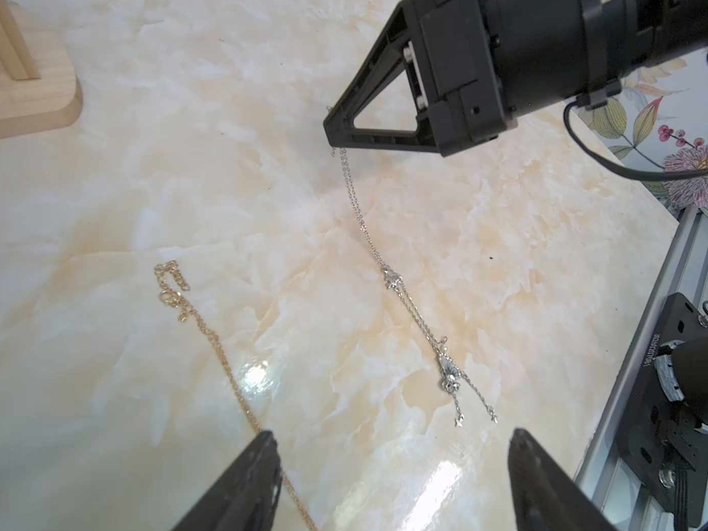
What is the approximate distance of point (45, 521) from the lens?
5.80 inches

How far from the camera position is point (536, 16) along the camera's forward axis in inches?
4.70

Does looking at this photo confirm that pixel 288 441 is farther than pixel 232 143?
No

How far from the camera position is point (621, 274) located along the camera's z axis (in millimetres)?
315

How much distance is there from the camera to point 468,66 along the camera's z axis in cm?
12.7

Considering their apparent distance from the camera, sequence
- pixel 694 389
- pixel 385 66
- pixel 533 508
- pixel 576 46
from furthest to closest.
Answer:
pixel 694 389
pixel 385 66
pixel 576 46
pixel 533 508

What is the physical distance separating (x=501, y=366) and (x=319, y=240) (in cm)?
15.1

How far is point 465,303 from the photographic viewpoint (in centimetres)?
24.5

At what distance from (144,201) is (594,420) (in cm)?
32.7

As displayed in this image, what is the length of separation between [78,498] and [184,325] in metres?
0.072

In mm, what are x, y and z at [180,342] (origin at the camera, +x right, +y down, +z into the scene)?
(-86, 36, 185)

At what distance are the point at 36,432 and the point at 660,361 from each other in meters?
0.400

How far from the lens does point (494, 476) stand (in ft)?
0.650

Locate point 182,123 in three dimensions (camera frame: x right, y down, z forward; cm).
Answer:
(-11.2, -8.9, 24.0)

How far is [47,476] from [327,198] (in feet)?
0.612

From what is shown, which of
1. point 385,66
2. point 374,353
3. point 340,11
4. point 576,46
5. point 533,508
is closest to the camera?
point 533,508

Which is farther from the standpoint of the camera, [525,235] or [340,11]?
[340,11]

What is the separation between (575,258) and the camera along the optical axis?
304 millimetres

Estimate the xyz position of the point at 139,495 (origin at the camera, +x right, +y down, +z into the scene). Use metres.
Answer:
(-0.088, 0.090, 0.157)

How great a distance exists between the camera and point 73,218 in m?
0.196

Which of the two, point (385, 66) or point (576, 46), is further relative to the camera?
point (385, 66)

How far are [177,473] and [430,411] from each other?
0.425 ft

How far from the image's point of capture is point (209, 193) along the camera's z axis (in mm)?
225
